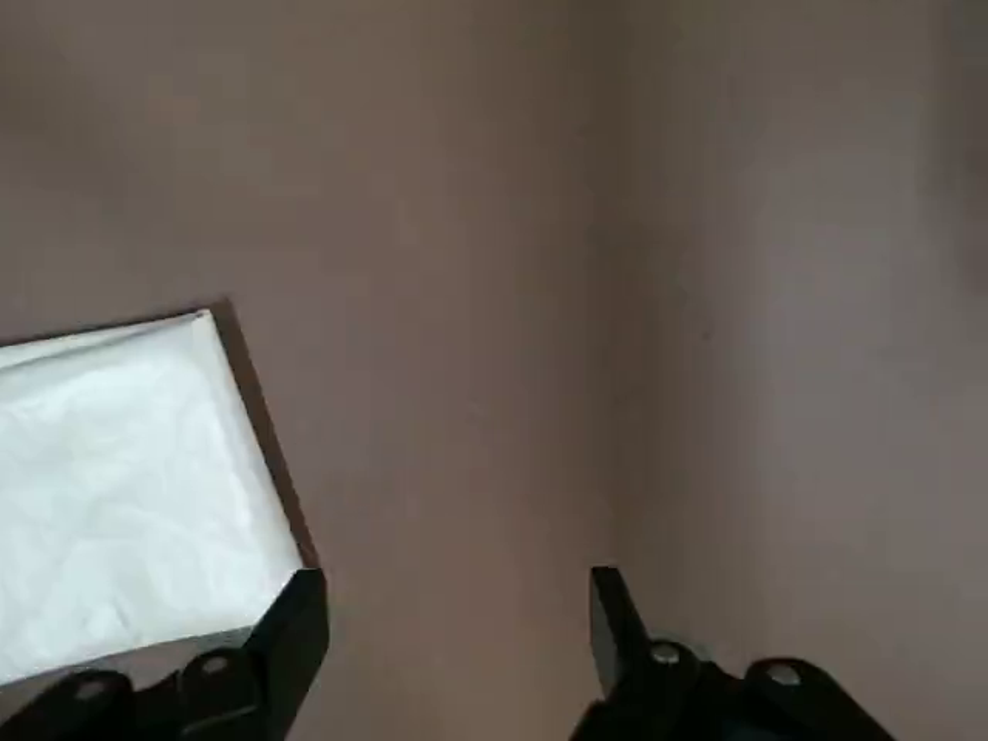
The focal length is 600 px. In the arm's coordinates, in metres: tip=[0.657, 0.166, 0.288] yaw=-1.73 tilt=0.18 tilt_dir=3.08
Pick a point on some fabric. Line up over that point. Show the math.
Fabric: pixel (145, 533)
Where the gripper would land: (477, 334)
Offset right in the picture ≈ -0.264 m
Offset up in the picture ≈ -0.155 m
Picture right, in the arm's axes = (cos(yaw), sin(yaw)) = (cos(-1.73), sin(-1.73)) = (-0.159, -0.987)
Picture up, in the arm's axes = (-sin(yaw), cos(yaw)) = (0.987, -0.159)
Move = offset right × picture right + offset up × picture up = -0.264 × (-0.159, -0.987) + (-0.155) × (0.987, -0.159) = (-0.111, 0.285) m
Goal = tip + move = (0.657, 0.166) + (-0.111, 0.285) = (0.546, 0.451) m
Length of the move = √((-0.111)² + 0.285²) = 0.306 m
Lined up already (within 0.02 m)? 0.306 ≥ 0.02, so no
